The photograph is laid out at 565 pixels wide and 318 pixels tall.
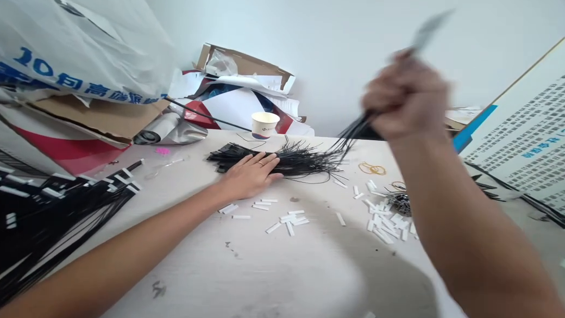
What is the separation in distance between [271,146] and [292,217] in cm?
24.4

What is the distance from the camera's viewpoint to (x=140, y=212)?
0.785ft

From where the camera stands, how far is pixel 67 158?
0.219 m

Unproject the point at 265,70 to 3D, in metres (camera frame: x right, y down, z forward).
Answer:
(-0.093, -0.587, 0.892)

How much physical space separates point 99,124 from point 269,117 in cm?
34.3

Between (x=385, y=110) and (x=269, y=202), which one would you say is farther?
(x=269, y=202)

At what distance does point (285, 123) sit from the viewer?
0.918 meters

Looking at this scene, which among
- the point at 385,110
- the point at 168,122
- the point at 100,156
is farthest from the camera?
the point at 168,122

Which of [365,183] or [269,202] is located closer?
[269,202]

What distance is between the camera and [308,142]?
0.519m

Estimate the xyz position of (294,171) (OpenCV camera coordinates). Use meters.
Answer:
(0.025, 0.036, 0.399)

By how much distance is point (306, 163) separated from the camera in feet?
1.411

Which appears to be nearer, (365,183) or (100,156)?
(100,156)

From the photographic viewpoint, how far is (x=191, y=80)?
0.716m

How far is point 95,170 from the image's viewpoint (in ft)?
0.881

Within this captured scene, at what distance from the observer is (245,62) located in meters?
0.851

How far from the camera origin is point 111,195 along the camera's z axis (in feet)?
0.798

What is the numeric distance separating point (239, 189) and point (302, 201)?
12.9 cm

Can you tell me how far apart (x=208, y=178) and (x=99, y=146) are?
213mm

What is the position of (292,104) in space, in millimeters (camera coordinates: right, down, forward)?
(44, -367, 923)

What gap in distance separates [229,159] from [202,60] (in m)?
0.702

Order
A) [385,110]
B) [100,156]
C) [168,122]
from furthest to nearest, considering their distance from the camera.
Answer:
1. [168,122]
2. [100,156]
3. [385,110]

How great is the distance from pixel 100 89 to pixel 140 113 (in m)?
0.136
